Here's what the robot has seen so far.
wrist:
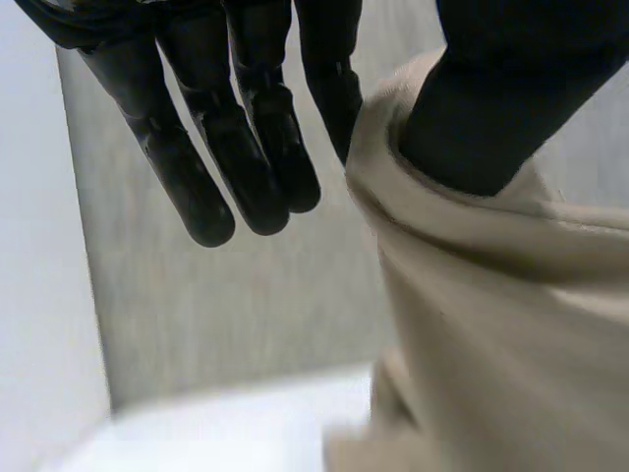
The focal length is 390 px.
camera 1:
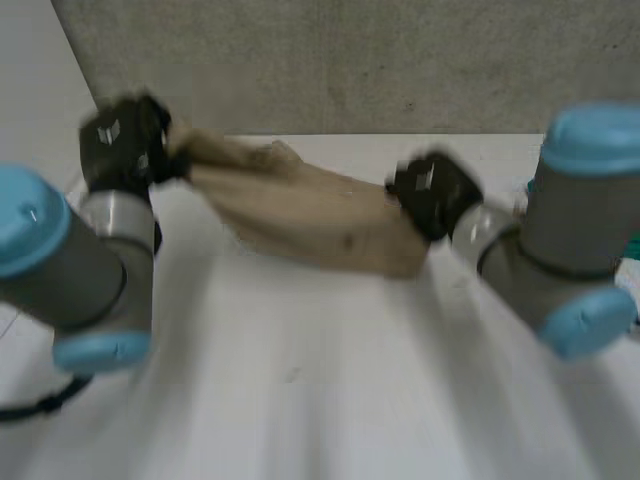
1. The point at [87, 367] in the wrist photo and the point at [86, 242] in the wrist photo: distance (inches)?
7.9 inches
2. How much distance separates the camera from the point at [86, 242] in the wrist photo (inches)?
25.1 inches
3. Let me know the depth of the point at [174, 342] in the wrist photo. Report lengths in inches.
24.6 inches
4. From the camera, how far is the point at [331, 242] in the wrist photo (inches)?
25.0 inches
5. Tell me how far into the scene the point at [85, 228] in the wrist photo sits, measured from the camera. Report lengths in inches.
25.1 inches
